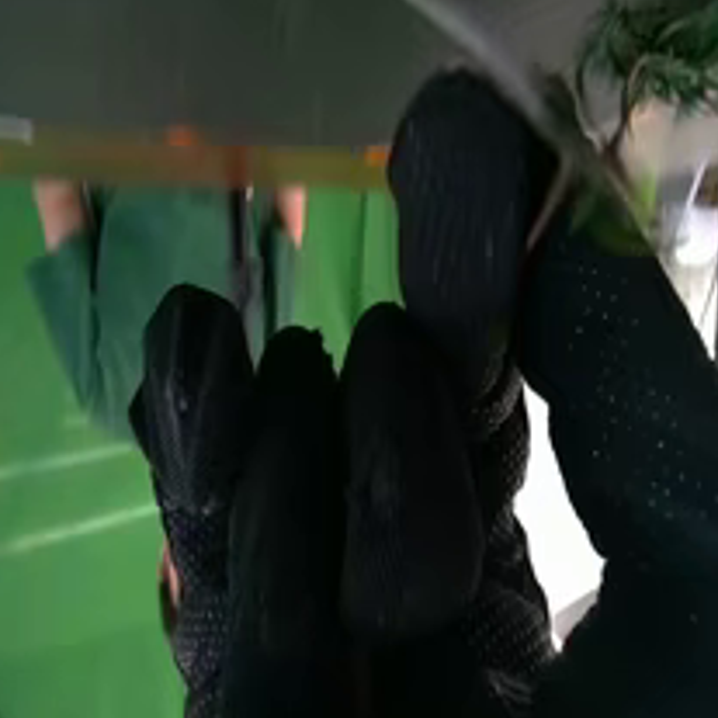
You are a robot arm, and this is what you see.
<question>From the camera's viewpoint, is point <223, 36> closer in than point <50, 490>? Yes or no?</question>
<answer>yes</answer>
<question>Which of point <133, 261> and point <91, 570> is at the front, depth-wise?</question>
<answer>point <133, 261></answer>
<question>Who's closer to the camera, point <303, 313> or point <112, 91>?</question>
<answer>point <112, 91></answer>
